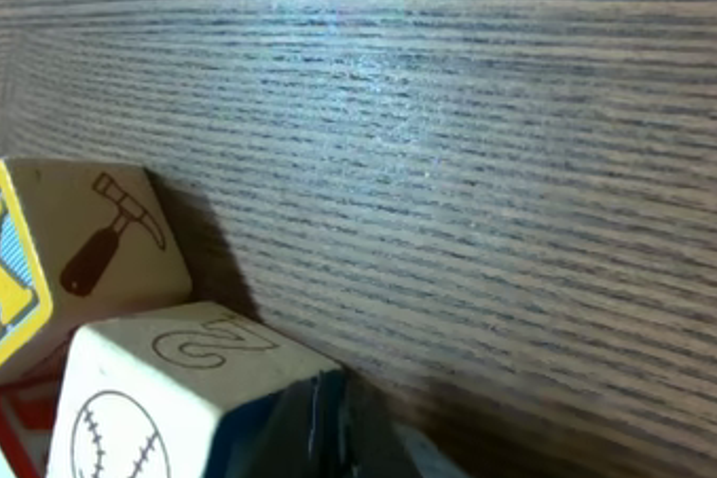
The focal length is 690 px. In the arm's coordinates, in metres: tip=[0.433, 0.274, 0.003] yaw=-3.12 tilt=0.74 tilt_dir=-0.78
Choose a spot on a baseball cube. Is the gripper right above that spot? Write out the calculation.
Baseball cube: pixel (151, 415)
Spot straight below the gripper: (374, 392)
Offset right in the picture ≈ -0.017 m
Offset up in the picture ≈ 0.000 m
Picture right, in the arm's axes = (cos(yaw), sin(yaw)) = (cos(-3.12), sin(-3.12)) = (-1.000, -0.022)
Picture up, in the arm's axes = (-sin(yaw), cos(yaw)) = (0.022, -1.000)
Move = offset right * picture right + offset up * picture up = -0.017 * (-1.000, -0.022) + 0.000 * (0.022, -1.000) = (0.017, 0.000) m
Goal = tip + move = (0.433, 0.274) + (0.017, 0.000) = (0.450, 0.274) m
Distance to move = sqrt(0.017^2 + 0.000^2) = 0.017 m
Lined up (within 0.02 m)? 0.017 < 0.02, so yes
